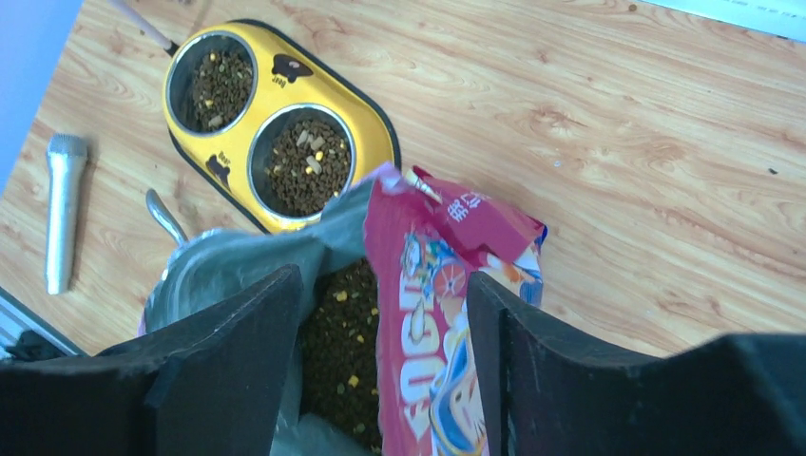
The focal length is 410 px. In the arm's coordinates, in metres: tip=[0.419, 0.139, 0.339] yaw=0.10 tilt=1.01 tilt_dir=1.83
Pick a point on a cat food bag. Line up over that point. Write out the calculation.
Cat food bag: pixel (443, 233)
Going straight down, the gripper lands at: (416, 274)
Offset right in the image ≈ 0.010 m
Offset up in the image ≈ 0.022 m
Image right, in the arm's axes = (cos(yaw), sin(yaw)) = (cos(0.10), sin(0.10)) = (0.995, 0.100)
Image up, in the arm's axes = (-sin(yaw), cos(yaw)) = (-0.100, 0.995)
Move = offset right * image right + offset up * image up = 0.010 * (0.995, 0.100) + 0.022 * (-0.100, 0.995) = (0.008, 0.023) m
Target = tip + move = (0.419, 0.139) + (0.008, 0.023) = (0.427, 0.162) m
Distance to move = sqrt(0.008^2 + 0.023^2) = 0.024 m
Already lined up (within 0.02 m)? 0.024 >= 0.02, so no
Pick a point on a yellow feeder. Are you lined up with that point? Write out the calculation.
Yellow feeder: pixel (300, 92)
Going straight down, the gripper lands at: (416, 274)
Offset right in the image ≈ -0.184 m
Offset up in the image ≈ 0.211 m
Image right, in the arm's axes = (cos(yaw), sin(yaw)) = (cos(0.10), sin(0.10)) = (0.995, 0.100)
Image up, in the arm's axes = (-sin(yaw), cos(yaw)) = (-0.100, 0.995)
Move = offset right * image right + offset up * image up = -0.184 * (0.995, 0.100) + 0.211 * (-0.100, 0.995) = (-0.204, 0.192) m
Target = tip + move = (0.419, 0.139) + (-0.204, 0.192) = (0.215, 0.331) m
Distance to move = sqrt((-0.204)^2 + 0.192^2) = 0.280 m
Lined up (within 0.02 m)? 0.280 >= 0.02, so no
